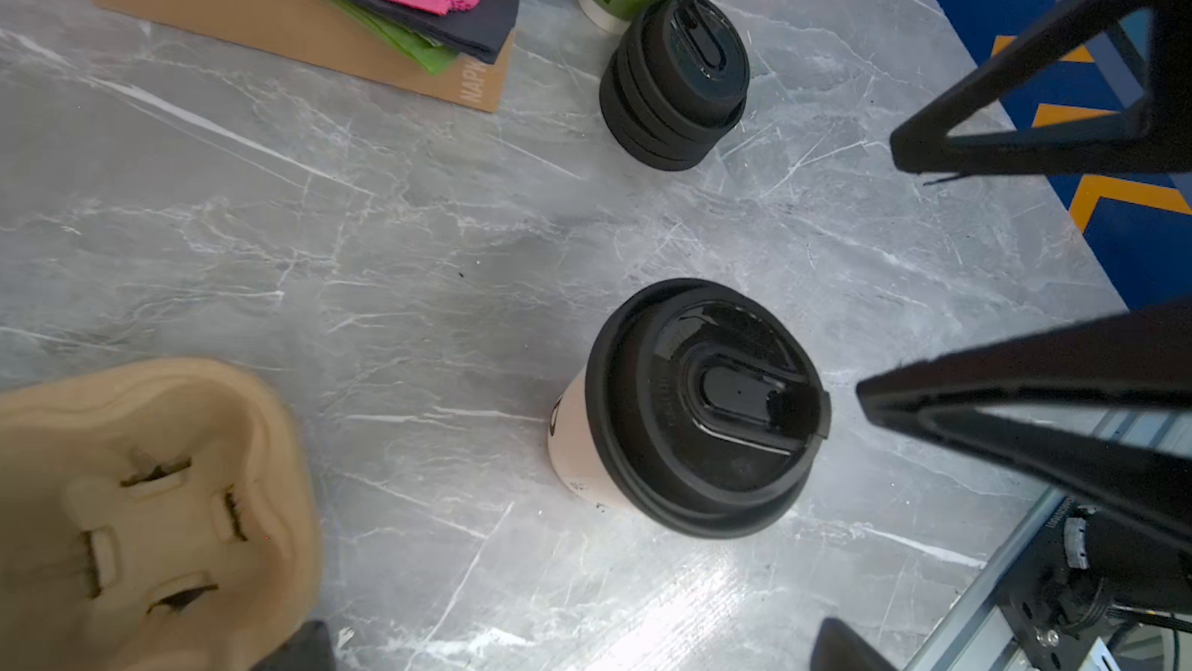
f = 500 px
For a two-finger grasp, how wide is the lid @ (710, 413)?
80 mm
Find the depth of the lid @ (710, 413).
167 mm
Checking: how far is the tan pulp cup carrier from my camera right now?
187 mm
